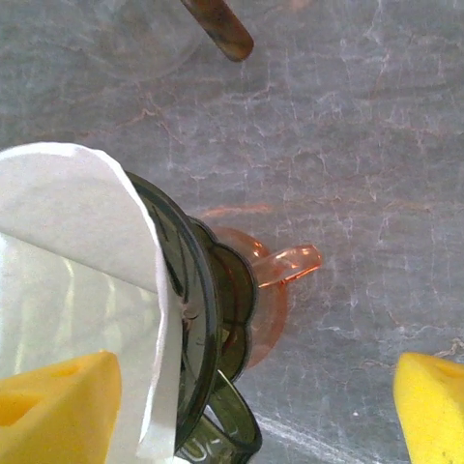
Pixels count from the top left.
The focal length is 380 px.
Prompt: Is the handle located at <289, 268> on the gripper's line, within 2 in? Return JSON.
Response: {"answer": false}

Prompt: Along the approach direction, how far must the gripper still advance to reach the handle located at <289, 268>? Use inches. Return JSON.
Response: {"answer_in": 6.1}

